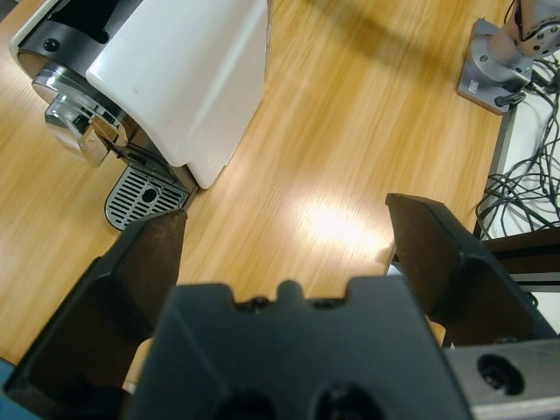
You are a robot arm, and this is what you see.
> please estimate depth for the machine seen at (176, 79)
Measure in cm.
18.9 cm
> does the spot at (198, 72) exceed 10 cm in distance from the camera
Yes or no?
yes
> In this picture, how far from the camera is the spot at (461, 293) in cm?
7.9 cm
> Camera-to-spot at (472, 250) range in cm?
7.3 cm
